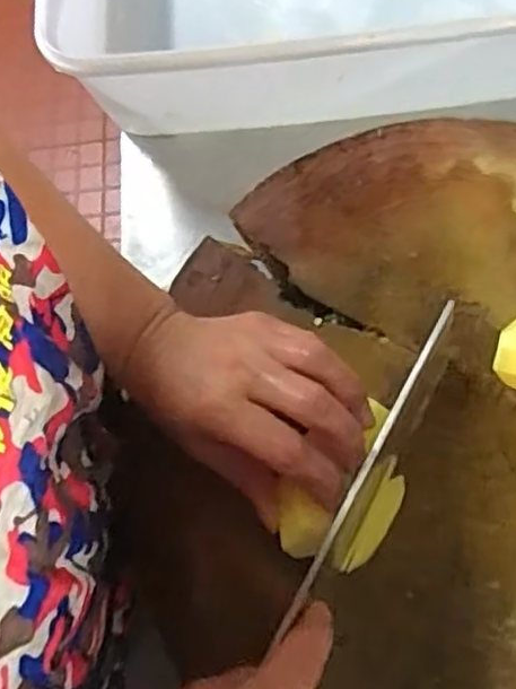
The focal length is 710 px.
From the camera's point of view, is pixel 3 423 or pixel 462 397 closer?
pixel 3 423

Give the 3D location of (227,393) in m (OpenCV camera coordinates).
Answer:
(-0.015, 0.021, 0.371)

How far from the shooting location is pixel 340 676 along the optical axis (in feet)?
1.34

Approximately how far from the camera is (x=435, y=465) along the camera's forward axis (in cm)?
42.7

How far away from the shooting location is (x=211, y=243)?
465 mm

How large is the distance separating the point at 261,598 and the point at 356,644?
5.3cm

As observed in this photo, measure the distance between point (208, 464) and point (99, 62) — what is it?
0.28m

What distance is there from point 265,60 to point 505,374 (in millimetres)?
254

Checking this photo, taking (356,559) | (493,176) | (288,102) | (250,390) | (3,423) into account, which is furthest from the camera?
(288,102)

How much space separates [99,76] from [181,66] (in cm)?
6.0

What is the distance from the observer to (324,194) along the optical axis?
0.47 m

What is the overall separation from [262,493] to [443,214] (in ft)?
0.67

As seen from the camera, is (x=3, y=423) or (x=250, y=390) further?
(x=250, y=390)

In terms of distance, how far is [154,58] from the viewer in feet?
1.53

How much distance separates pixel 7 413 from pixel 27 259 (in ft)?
0.26

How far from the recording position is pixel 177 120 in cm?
56.4

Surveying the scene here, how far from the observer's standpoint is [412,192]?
458mm

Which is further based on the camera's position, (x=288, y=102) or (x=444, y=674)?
(x=288, y=102)

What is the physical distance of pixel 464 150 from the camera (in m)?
0.47

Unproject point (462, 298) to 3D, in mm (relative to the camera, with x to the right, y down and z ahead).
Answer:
(126, -31, 442)

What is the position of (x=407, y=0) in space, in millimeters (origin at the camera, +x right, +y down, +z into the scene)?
(137, -315, 601)

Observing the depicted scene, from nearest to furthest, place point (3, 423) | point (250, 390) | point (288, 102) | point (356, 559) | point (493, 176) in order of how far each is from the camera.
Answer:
point (3, 423) → point (250, 390) → point (356, 559) → point (493, 176) → point (288, 102)

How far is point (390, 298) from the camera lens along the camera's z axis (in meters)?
0.45
